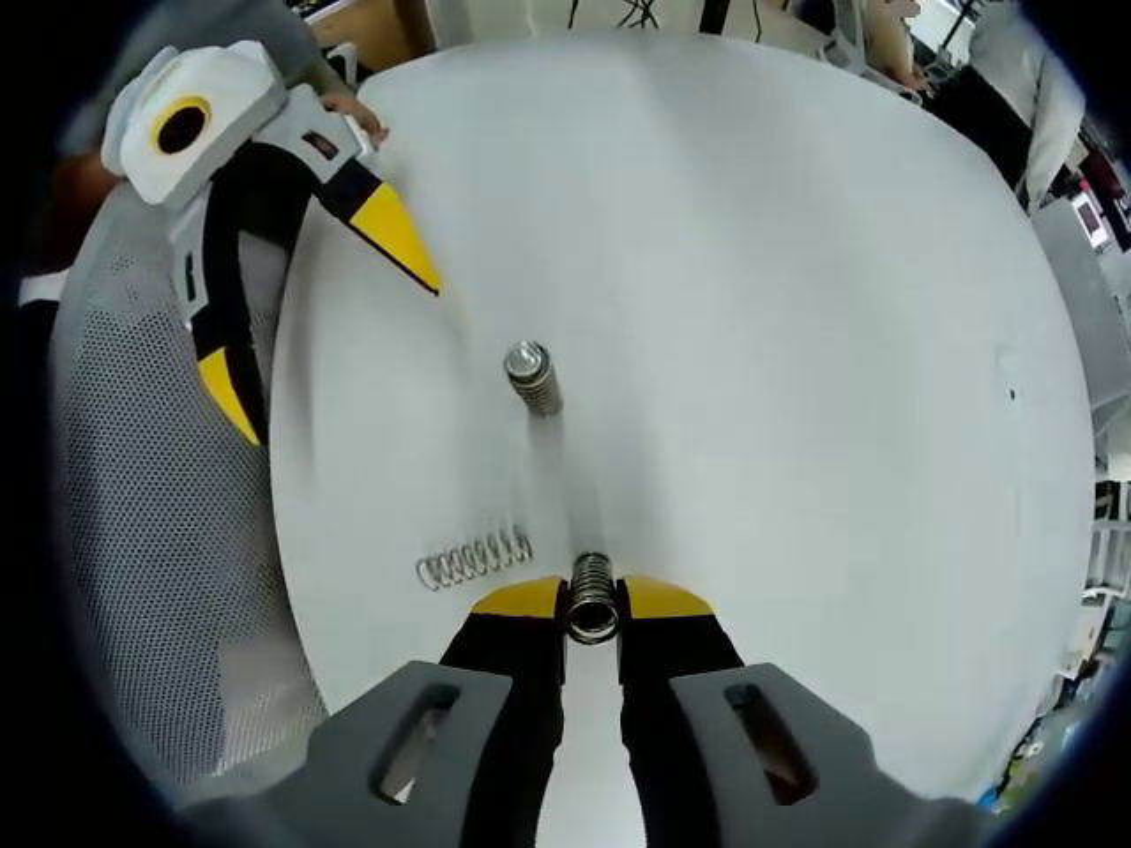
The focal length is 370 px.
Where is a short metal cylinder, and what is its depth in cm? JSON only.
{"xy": [527, 363], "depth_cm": 10.9}
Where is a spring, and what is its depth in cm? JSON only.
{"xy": [500, 548], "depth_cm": 15.3}
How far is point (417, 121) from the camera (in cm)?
21.4
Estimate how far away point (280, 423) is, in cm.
16.7
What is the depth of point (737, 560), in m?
0.150
